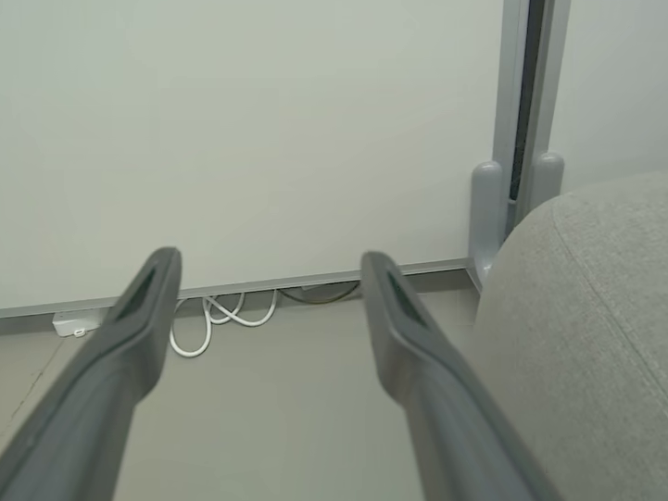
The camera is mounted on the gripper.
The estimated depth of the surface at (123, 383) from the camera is 7.2 centimeters.
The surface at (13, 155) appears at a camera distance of 59.4 centimeters.
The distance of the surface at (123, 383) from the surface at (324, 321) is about 71.6 centimeters.
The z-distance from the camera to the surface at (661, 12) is 55.6 centimeters.
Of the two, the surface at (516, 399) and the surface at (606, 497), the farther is the surface at (516, 399).
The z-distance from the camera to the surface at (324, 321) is 78.1 centimeters.
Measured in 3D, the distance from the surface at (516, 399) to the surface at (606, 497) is 11.2 centimeters.
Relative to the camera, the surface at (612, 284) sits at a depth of 29.5 centimeters.
